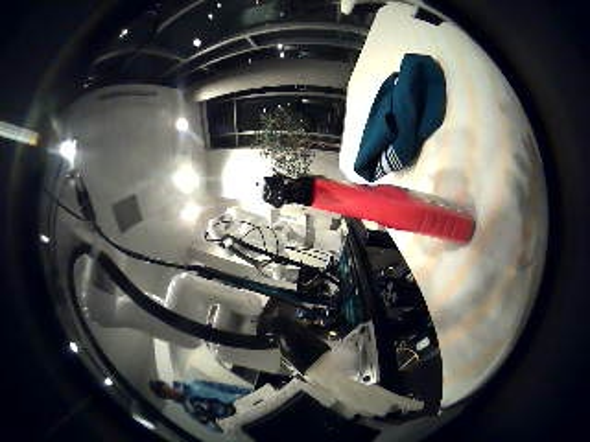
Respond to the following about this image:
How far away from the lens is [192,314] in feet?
0.764

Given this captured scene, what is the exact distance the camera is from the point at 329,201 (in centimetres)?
13.5

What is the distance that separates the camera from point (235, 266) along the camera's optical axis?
3.148 m

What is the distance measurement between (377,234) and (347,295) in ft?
0.757

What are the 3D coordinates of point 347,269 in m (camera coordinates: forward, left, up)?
(0.466, -0.189, -0.184)

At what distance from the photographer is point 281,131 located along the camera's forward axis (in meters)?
2.482

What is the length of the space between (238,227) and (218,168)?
3.683 meters

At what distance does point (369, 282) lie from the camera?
0.324 meters

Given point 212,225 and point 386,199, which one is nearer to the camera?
point 386,199

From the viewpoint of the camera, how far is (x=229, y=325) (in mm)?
244

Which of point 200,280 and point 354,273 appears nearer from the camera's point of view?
point 200,280

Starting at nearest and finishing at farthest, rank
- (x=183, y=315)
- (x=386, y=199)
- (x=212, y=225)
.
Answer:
1. (x=386, y=199)
2. (x=183, y=315)
3. (x=212, y=225)

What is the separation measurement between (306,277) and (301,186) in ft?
2.273

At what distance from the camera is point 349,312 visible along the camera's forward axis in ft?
1.178

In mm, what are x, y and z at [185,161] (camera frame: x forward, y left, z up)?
(2671, 2584, 1353)

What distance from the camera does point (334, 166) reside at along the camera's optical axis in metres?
3.390

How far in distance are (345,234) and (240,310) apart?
0.466 m

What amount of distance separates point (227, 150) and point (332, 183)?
13.539 ft

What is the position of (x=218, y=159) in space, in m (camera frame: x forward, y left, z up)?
(3.434, 2.090, 1.625)

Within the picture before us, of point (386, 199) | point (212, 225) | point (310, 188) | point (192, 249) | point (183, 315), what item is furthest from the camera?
point (192, 249)

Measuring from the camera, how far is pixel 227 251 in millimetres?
635

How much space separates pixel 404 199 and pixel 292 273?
733 millimetres

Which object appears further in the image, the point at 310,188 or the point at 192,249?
the point at 192,249
